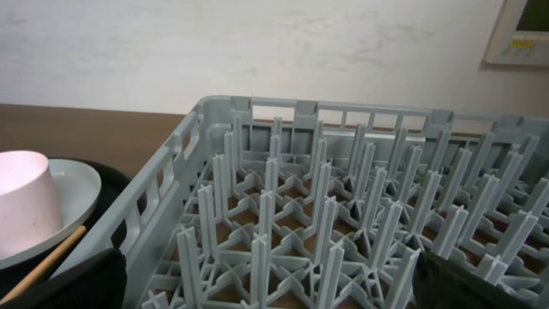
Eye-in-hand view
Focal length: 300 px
The 3D distance between the chopstick at pixel <44, 261> and the pink cup at pixel <10, 197> comes to 6.8 centimeters.
Relative to the camera, the pink cup at pixel <10, 197> sits at a depth of 25.6 centimeters.
Looking through the camera, the spot at pixel <109, 255> is about 8.5 centimeters away.
The spot at pixel <148, 50> lies at a distance from the spot at pixel <167, 100> of about 10.3 centimeters.
Between the spot at pixel <167, 100> and the chopstick at pixel <44, 261>, the nearer to the camera turns out to be the chopstick at pixel <44, 261>.
From the viewpoint of this photo, the spot at pixel <379, 27> is 53.8 centimeters away.
Of the spot at pixel <116, 279> and the spot at pixel <360, 294>, the more distant from the viewpoint is the spot at pixel <360, 294>.
In this image, the depth of the spot at pixel <148, 50> is roughly 57.6 centimeters.
